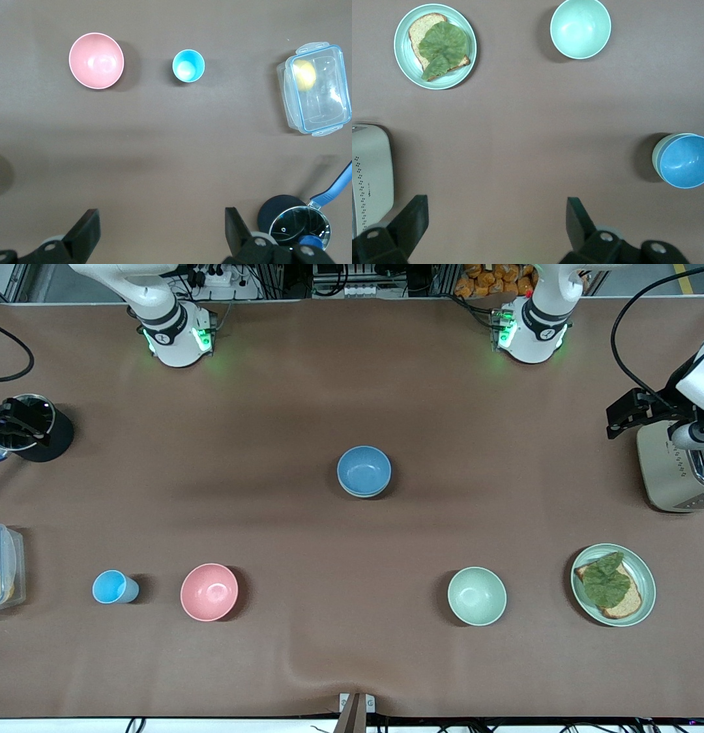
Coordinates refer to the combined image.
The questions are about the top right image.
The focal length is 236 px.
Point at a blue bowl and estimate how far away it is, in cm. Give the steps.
Pixel: (684, 162)
Edge pixels: (678, 133), (678, 187)
Size in pixels = 187 - 133 = 54 px
Real size ≈ 13.2 cm
Distance from the camera = focal length · real size / size in pixels = 236 · 13.2 / 54 = 57.7 cm
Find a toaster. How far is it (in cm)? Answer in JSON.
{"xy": [358, 173], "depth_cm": 48.6}
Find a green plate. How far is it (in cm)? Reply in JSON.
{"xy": [401, 52], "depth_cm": 56.8}
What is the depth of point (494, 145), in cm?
62.1
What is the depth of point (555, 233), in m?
0.660
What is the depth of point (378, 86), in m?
0.599
